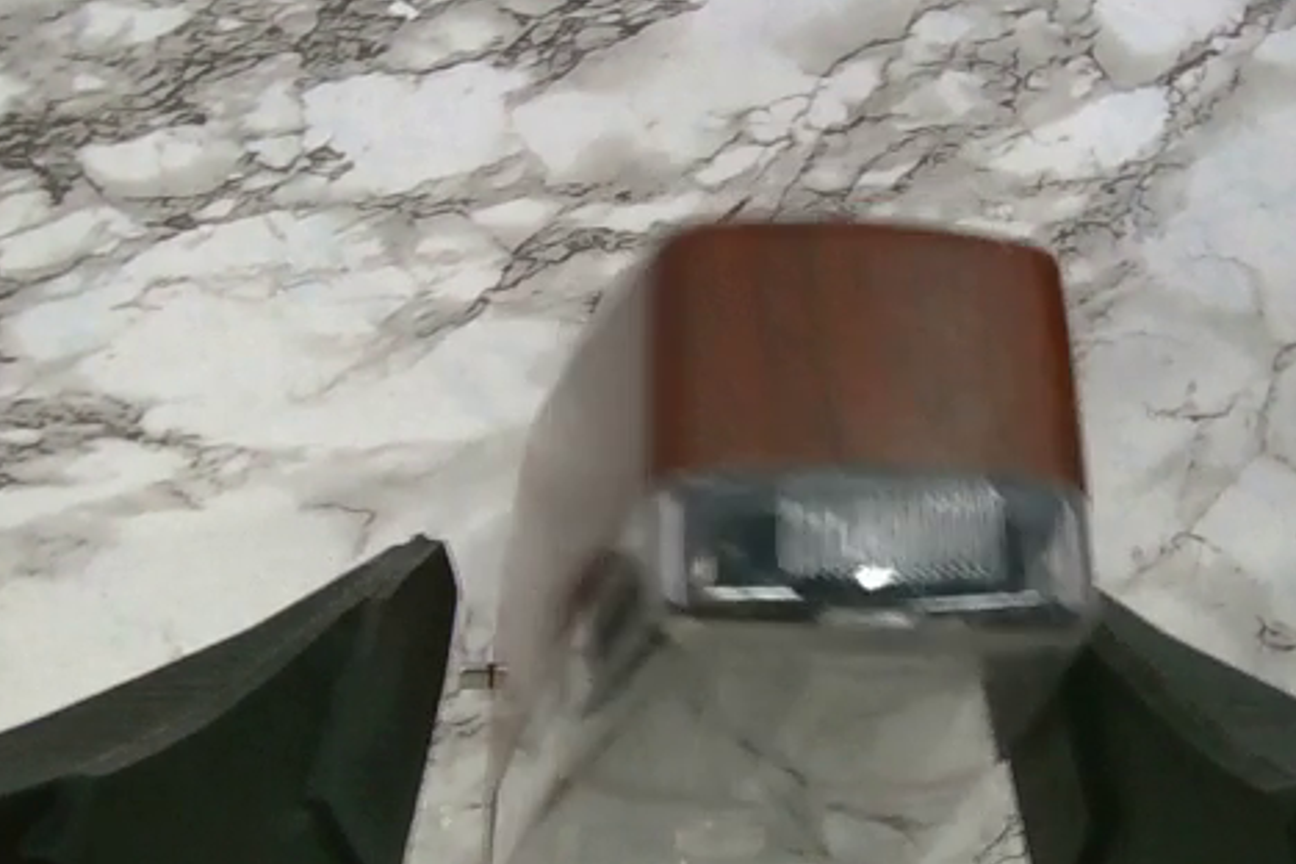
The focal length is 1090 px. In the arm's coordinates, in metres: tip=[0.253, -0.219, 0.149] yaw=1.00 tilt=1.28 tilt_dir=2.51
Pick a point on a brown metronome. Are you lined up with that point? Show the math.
Brown metronome: pixel (798, 527)
Going straight down, the gripper lands at: (718, 574)
Offset right in the picture ~ -0.004 m
Offset up in the picture ~ -0.016 m (measured in the arm's xy plane; from this camera angle, the point appears above the landing spot)
Picture right, in the arm's axes = (cos(yaw), sin(yaw)) = (cos(1.00), sin(1.00)) = (0.540, 0.841)
Picture up, in the arm's axes = (-sin(yaw), cos(yaw)) = (-0.841, 0.540)
Move = offset right * picture right + offset up * picture up = -0.004 * (0.540, 0.841) + (-0.016) * (-0.841, 0.540) = (0.011, -0.012) m
Goal = tip + move = (0.253, -0.219) + (0.011, -0.012) = (0.264, -0.231) m
Distance to move = sqrt(0.011**2 + (-0.012)**2) = 0.016 m
Lined up (within 0.02 m)? 0.016 < 0.02, so yes
